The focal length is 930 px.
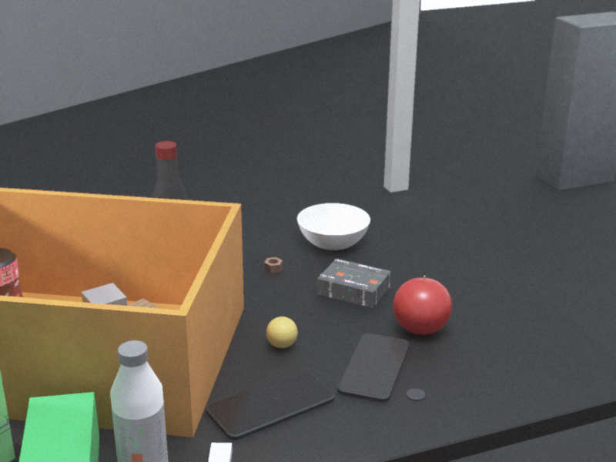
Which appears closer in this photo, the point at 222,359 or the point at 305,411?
the point at 305,411

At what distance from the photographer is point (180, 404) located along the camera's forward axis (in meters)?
1.090

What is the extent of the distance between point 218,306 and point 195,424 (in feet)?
0.521

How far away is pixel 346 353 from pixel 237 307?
0.173m

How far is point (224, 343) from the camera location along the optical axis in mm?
1253

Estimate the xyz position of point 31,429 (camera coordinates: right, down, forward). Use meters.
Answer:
(-0.304, 0.217, 1.018)

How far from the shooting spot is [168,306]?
4.505 feet

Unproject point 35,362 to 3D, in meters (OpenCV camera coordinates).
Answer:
(-0.321, 0.155, 1.092)

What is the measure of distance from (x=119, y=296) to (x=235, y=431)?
0.998 ft

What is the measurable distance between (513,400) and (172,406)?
430 millimetres

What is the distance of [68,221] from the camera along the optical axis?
1339mm

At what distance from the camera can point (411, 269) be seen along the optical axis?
148.6 cm

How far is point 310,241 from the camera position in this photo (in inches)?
60.18

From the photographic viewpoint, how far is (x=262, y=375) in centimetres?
122.3

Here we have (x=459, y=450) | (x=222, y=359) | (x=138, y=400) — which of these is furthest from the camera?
(x=222, y=359)

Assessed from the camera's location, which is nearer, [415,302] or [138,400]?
[138,400]

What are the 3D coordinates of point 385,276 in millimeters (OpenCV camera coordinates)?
(117, 68, 1407)

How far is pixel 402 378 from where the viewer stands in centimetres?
121.9

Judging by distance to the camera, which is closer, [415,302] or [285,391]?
[285,391]

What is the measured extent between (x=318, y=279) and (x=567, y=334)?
36.9 cm

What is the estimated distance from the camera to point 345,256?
59.92 inches

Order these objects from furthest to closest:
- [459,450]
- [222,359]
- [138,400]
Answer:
[222,359], [459,450], [138,400]

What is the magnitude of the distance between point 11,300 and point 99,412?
172mm
